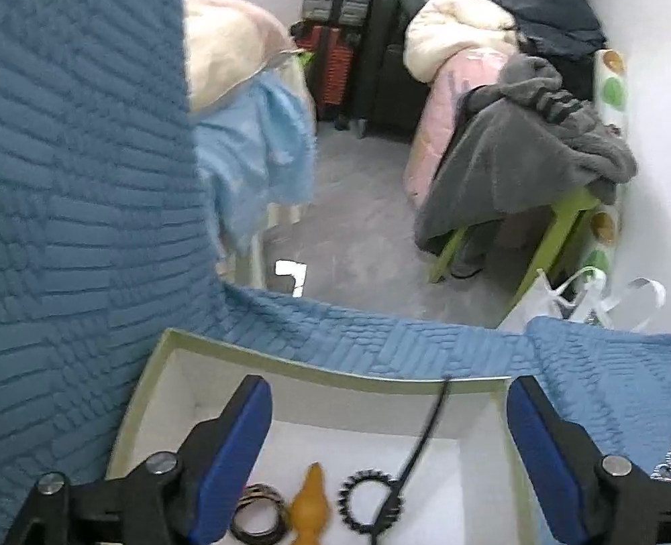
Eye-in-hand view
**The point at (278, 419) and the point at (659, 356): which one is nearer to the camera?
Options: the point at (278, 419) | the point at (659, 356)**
the point at (278, 419)

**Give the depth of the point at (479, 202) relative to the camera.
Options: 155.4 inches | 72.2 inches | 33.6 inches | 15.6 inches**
33.6 inches

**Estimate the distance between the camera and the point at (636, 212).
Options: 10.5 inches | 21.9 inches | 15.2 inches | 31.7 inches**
31.7 inches

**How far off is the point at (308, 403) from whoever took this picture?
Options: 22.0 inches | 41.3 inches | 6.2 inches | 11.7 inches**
11.7 inches

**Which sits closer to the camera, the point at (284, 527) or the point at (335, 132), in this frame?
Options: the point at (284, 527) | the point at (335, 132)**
the point at (284, 527)

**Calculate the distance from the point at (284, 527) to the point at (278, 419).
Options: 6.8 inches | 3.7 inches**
3.7 inches

